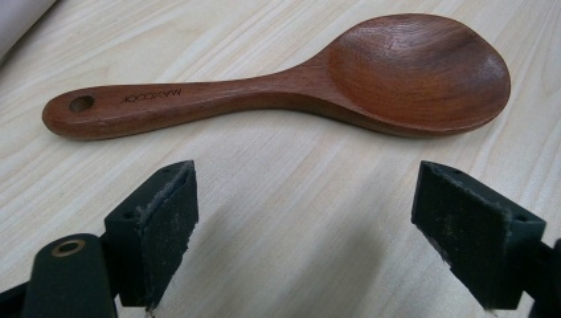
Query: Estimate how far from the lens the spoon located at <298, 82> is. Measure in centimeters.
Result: The camera is 13.1 cm from the spoon located at <298, 82>.
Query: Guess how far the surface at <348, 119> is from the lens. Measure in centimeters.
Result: Its depth is about 13.3 cm.
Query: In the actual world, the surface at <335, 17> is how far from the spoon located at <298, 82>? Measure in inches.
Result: Roughly 2.8 in.
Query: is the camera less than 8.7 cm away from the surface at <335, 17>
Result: No.
